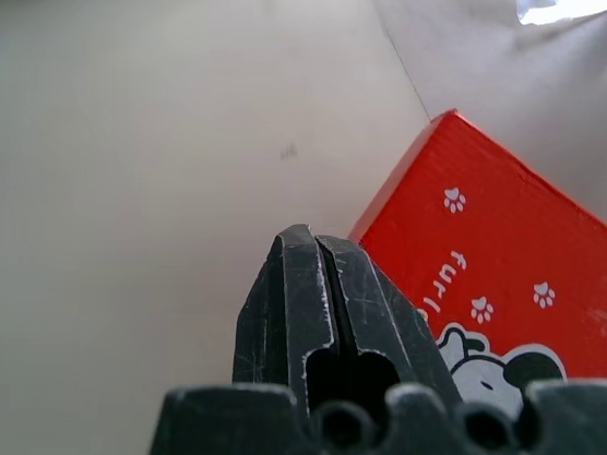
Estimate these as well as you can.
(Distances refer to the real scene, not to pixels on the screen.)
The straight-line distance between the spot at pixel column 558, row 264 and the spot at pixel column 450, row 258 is 0.034 m.
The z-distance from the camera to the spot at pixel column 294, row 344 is 0.060 m.
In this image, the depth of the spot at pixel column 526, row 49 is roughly 0.332 m.
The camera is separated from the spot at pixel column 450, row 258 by 0.131 m.
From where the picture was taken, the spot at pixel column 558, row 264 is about 0.135 m away.
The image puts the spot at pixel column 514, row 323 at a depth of 0.129 m.
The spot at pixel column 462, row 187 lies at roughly 0.135 m from the camera.
